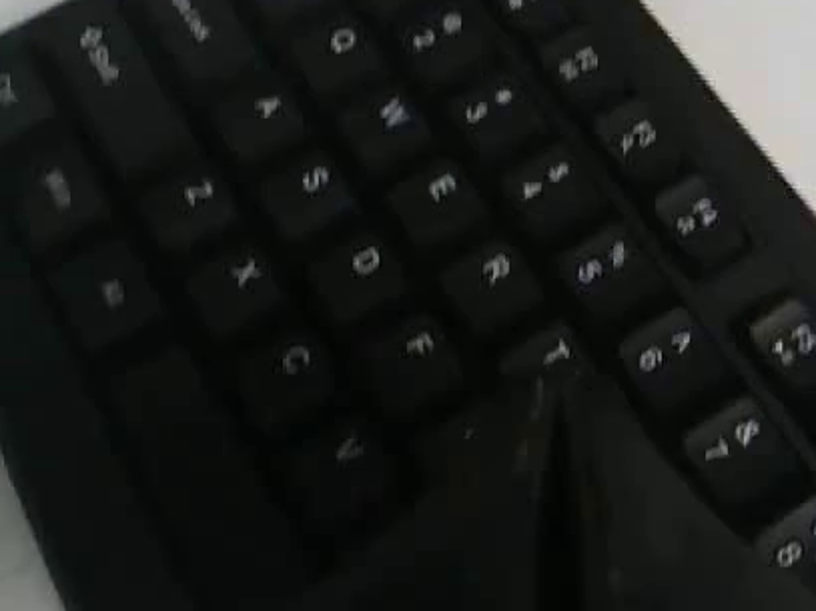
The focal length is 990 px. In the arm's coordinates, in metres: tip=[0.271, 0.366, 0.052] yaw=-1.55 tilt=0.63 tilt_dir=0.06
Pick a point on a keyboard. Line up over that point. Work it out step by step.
Keyboard: at (367, 161)
Spot straight below the gripper: (554, 501)
Offset right in the picture ≈ -0.034 m
Offset up in the picture ≈ 0.060 m
Picture right, in the arm's axes = (cos(yaw), sin(yaw)) = (cos(-1.55), sin(-1.55)) = (0.021, -1.000)
Picture up, in the arm's axes = (-sin(yaw), cos(yaw)) = (1.000, 0.021)
Move = offset right × picture right + offset up × picture up = -0.034 × (0.021, -1.000) + 0.060 × (1.000, 0.021) = (0.059, 0.035) m
Target = tip + move = (0.271, 0.366) + (0.059, 0.035) = (0.330, 0.401) m
Length of the move = √(0.059² + 0.035²) = 0.069 m
Lined up before the move (within 0.02 m)? 0.069 ≥ 0.02, so no
